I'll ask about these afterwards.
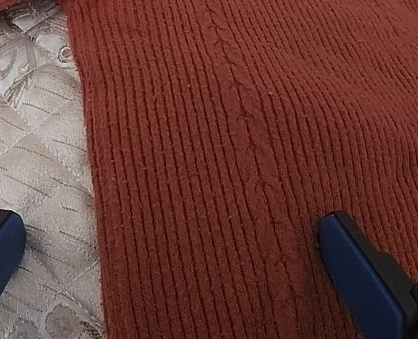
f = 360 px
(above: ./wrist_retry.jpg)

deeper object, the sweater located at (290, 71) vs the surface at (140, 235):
The sweater located at (290, 71)
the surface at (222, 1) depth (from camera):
16 centimetres
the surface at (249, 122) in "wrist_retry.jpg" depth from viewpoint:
13 centimetres
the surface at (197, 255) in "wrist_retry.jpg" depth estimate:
10 centimetres
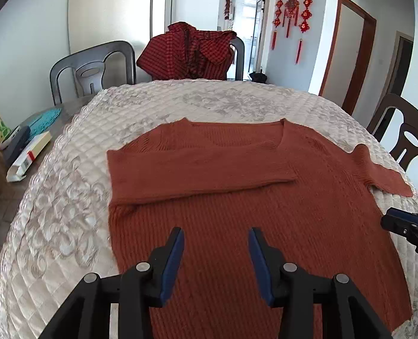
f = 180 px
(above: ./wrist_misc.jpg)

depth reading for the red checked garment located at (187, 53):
67 centimetres
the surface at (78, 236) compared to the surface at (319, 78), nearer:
The surface at (78, 236)
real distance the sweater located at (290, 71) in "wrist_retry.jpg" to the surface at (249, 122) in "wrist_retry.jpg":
3 centimetres
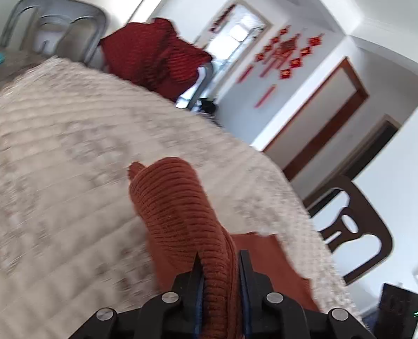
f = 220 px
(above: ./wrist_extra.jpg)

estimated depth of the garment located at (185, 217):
11 centimetres
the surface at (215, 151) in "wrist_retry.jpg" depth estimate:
12 centimetres
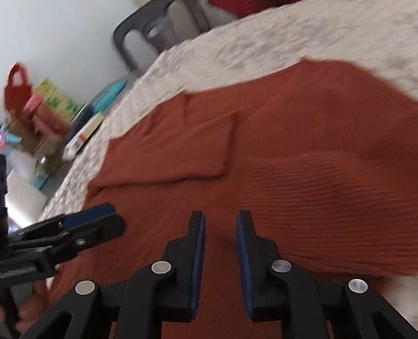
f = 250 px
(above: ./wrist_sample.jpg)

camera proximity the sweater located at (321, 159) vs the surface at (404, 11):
The sweater located at (321, 159)
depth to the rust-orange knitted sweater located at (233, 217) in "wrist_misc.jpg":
17 centimetres
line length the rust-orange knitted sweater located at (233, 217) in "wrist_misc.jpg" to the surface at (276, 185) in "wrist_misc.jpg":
7 centimetres
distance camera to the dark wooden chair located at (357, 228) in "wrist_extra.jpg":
63 centimetres
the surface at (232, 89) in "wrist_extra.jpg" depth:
337 centimetres
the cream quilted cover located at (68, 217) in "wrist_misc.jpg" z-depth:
16 centimetres
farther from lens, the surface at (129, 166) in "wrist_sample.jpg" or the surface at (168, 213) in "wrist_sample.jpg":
The surface at (129, 166) in "wrist_sample.jpg"
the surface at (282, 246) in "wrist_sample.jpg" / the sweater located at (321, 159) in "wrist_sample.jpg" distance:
6 centimetres
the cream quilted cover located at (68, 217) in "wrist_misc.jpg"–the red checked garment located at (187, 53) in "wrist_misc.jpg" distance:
75 centimetres
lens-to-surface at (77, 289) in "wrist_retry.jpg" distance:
10 centimetres
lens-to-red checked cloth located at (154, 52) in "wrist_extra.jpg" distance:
71 centimetres
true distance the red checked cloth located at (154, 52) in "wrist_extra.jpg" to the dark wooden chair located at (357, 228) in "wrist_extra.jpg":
98 centimetres
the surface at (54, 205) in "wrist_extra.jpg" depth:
18 centimetres
